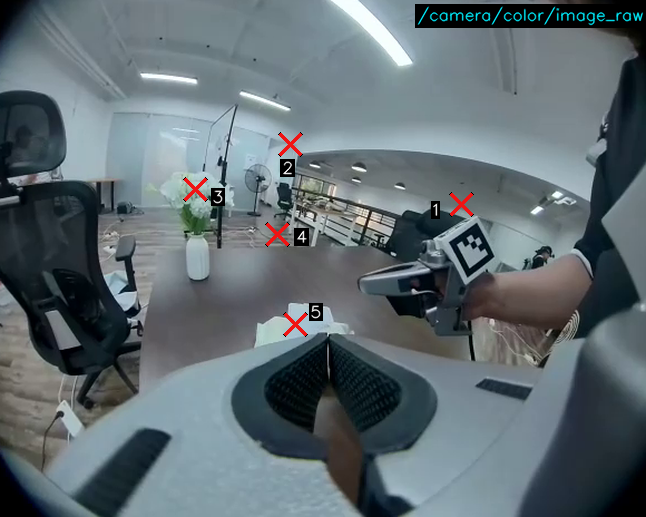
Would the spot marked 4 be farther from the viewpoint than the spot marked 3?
yes
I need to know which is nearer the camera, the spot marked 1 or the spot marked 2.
the spot marked 1
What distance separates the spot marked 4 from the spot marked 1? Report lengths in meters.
3.98 m
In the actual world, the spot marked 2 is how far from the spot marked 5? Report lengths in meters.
5.53 m
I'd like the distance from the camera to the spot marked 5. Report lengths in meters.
0.30 m
